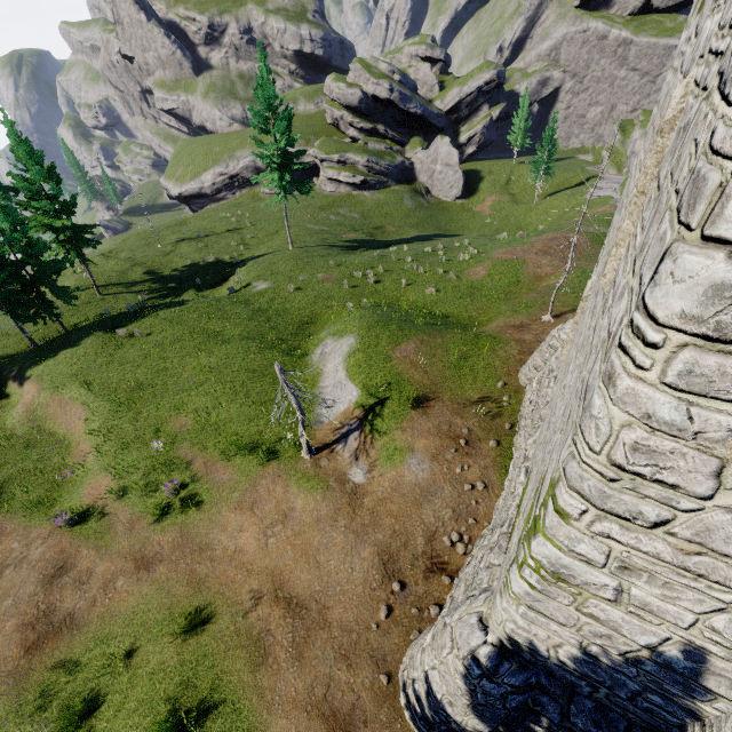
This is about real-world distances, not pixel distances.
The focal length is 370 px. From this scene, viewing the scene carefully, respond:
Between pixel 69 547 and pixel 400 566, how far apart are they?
12459 millimetres

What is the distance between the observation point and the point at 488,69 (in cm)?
5681

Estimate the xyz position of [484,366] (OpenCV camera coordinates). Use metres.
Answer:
(5.23, 0.03, 16.17)

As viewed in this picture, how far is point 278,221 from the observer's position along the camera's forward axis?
4609 centimetres

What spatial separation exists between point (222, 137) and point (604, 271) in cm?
7357

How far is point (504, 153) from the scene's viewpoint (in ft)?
226

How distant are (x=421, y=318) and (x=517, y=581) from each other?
1534 cm

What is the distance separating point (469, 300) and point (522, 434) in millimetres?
13094

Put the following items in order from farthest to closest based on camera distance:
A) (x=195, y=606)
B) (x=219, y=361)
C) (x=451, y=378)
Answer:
1. (x=219, y=361)
2. (x=451, y=378)
3. (x=195, y=606)

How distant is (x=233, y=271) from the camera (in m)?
34.7

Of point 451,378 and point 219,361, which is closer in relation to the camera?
point 451,378

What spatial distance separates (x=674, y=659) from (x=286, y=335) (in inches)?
817

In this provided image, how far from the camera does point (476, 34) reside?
77.8 metres

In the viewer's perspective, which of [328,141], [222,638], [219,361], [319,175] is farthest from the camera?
[319,175]

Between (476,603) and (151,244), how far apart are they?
48708mm

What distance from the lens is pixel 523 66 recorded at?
67125 mm

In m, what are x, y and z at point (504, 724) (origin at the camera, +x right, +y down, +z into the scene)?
(2.80, 7.24, 7.39)

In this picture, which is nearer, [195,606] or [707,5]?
[707,5]

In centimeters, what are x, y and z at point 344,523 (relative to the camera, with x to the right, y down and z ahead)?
(-70, 521, 1212)

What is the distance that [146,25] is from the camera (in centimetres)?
6169

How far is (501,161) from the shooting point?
202 ft

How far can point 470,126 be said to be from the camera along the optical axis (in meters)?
60.8

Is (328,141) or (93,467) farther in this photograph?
(328,141)
